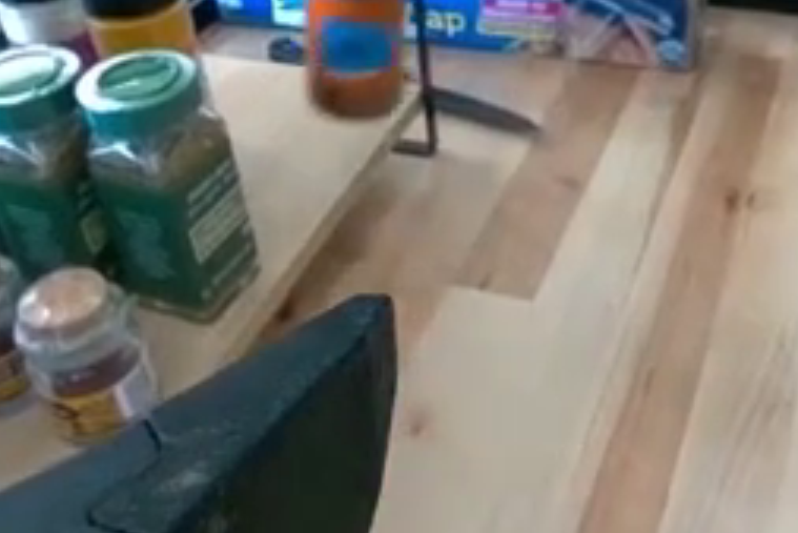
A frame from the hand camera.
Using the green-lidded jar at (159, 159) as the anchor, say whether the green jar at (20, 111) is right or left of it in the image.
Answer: left
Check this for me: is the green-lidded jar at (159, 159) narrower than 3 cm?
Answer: No.
